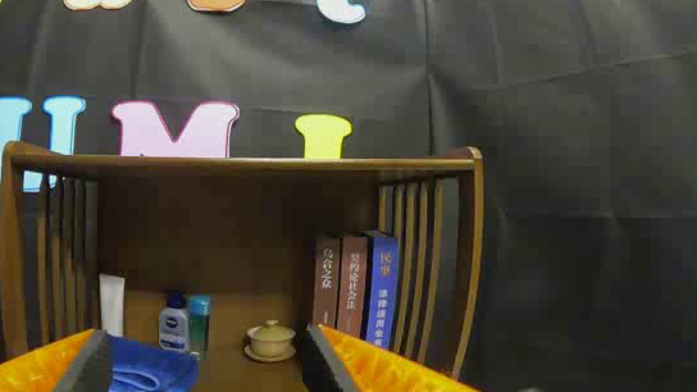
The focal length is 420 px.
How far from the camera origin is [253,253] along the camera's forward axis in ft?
2.467

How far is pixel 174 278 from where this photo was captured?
2.342 ft

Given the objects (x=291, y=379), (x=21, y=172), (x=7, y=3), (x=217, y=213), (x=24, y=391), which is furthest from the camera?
(x=7, y=3)

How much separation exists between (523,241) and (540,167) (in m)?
0.217

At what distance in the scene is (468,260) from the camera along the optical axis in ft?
1.606

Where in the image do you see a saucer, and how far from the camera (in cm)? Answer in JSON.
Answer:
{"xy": [269, 356], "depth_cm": 66.0}

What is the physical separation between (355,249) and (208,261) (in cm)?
28.5

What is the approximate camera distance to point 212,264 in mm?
732

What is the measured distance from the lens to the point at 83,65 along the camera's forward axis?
0.965 meters

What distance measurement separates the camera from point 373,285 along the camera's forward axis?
621 millimetres

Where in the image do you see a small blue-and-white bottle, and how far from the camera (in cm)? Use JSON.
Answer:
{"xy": [173, 324], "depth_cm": 66.3}

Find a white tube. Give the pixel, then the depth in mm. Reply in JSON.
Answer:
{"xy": [112, 306], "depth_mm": 616}

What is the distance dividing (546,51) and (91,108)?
1283 millimetres

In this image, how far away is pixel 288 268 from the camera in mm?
766

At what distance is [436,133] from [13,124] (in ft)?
4.086

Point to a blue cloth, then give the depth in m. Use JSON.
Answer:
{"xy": [149, 383], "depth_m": 0.444}

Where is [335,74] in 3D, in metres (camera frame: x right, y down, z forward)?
(-0.025, -0.400, 1.183)

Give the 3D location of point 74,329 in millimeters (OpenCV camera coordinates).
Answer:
(-408, 259, 529)

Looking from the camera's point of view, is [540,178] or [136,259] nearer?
[136,259]

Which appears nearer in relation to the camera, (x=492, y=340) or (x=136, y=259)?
(x=136, y=259)

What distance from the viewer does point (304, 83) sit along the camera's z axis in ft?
3.769
